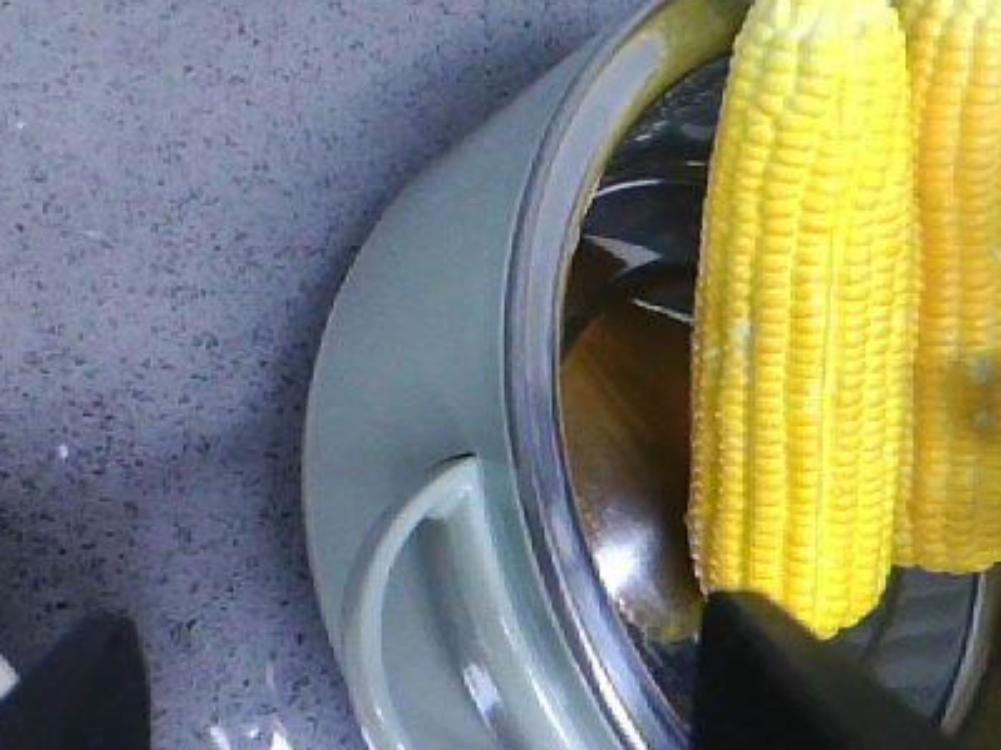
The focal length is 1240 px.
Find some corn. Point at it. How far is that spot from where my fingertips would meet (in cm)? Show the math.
Where the fingertips would meet: at (417, 684), depth ≈ 12.0 cm
Corn: at (804, 287), depth ≈ 26.9 cm
Ahead = object depth − fingertip depth = 26.9 − 12.0 = 14.9 cm
Right of the fingertips ≈ 8.4 cm
Down from the fingertips ≈ -4.9 cm
Distance = √(ahead² + right² + down²) = √(14.9² + 8.4² + (-4.9)²) = 17.8 cm
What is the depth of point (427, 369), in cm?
25.8
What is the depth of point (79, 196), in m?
0.346
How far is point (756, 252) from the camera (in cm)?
27.2
